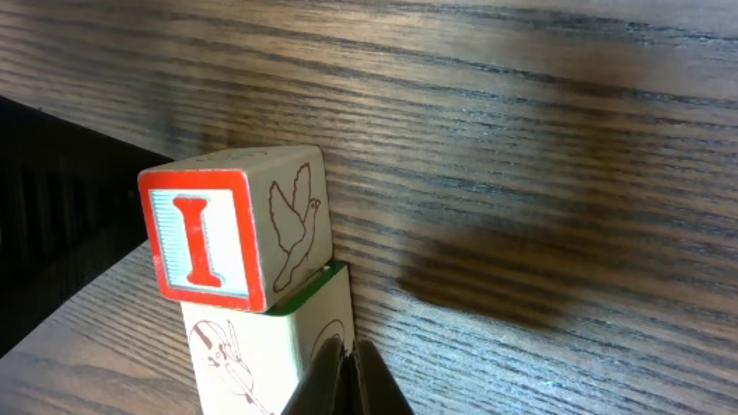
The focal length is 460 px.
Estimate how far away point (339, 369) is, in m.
0.078
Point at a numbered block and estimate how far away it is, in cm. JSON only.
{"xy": [255, 348], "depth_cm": 9.6}
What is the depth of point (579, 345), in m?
0.096
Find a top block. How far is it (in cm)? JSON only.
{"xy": [233, 201], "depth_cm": 8.8}
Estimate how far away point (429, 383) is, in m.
0.115
